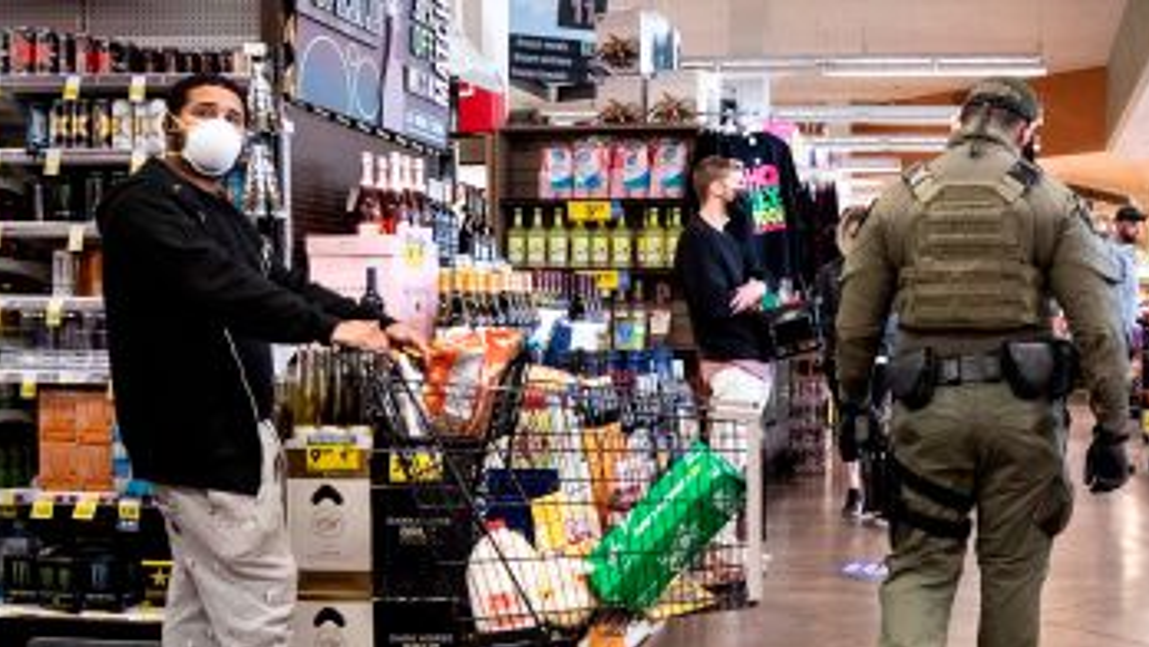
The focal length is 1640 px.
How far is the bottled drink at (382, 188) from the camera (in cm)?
589.1
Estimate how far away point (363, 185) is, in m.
5.869
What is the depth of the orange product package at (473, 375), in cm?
378.7
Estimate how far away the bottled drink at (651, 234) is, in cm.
889.8
